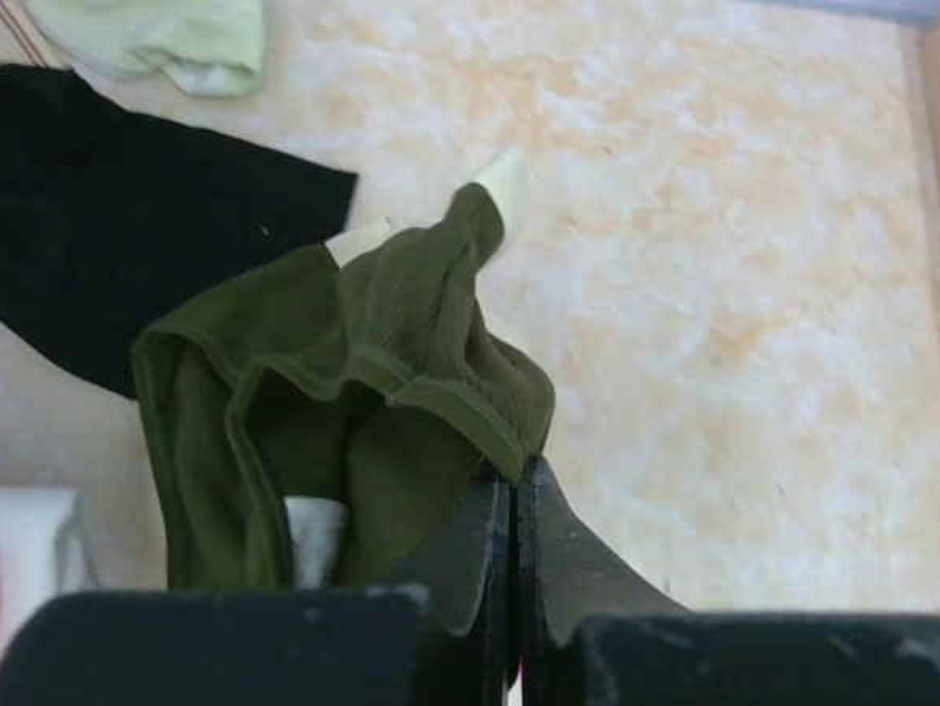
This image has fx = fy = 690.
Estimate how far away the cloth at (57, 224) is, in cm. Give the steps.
Real size ≈ 12.6 cm
Edges: (18, 334), (103, 99)
Size in pixels = √((103 − 18)² + (334 − 99)²) = 250 px
Depth = focal length × real size / size in pixels = 690 × 12.6 / 250 = 34.8 cm
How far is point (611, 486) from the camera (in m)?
0.38
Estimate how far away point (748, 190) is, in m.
0.44
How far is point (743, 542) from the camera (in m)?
0.39
